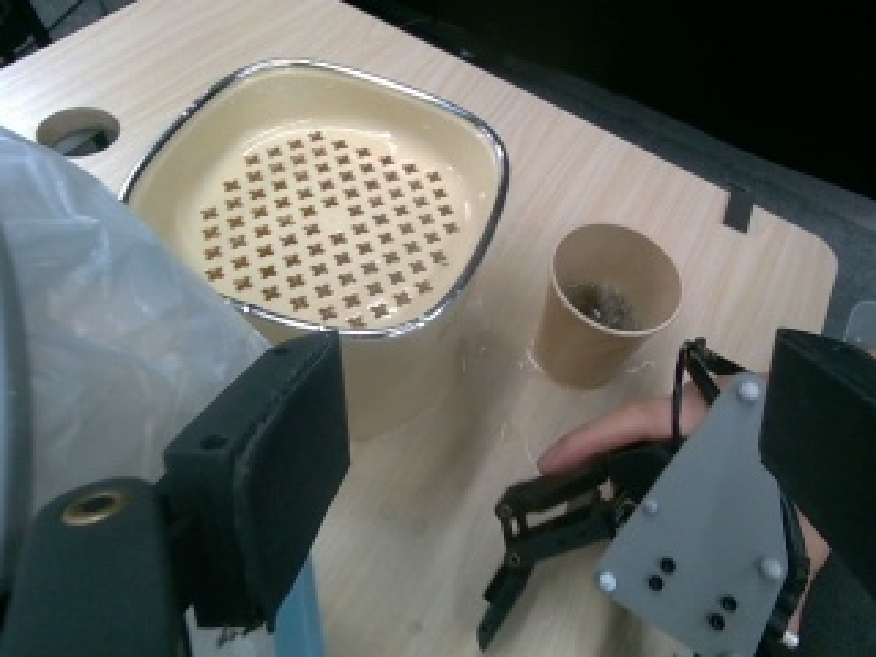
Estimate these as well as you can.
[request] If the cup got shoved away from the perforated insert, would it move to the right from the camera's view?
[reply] yes
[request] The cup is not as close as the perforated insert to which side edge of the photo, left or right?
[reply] left
